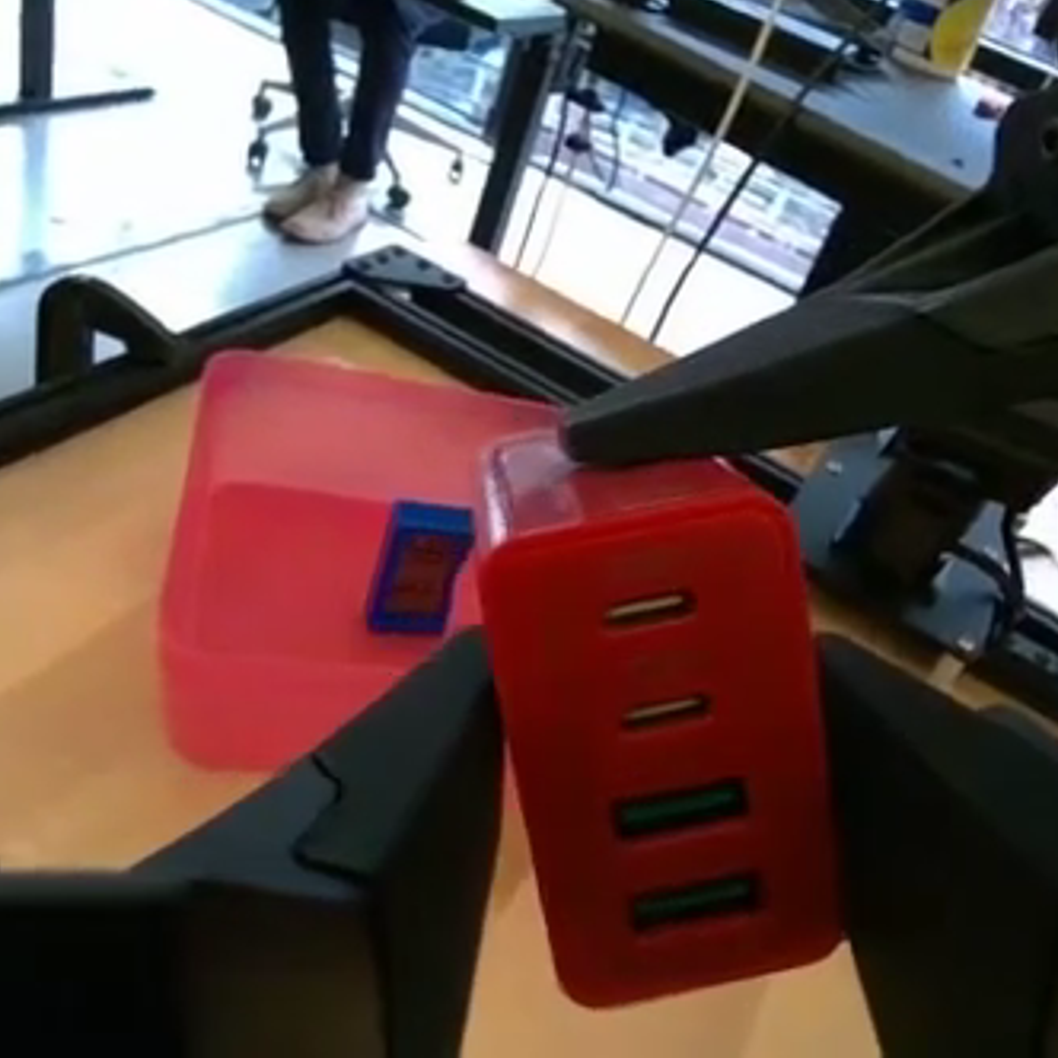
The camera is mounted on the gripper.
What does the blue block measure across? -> Roughly 3.2 cm
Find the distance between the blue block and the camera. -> Roughly 42.5 cm
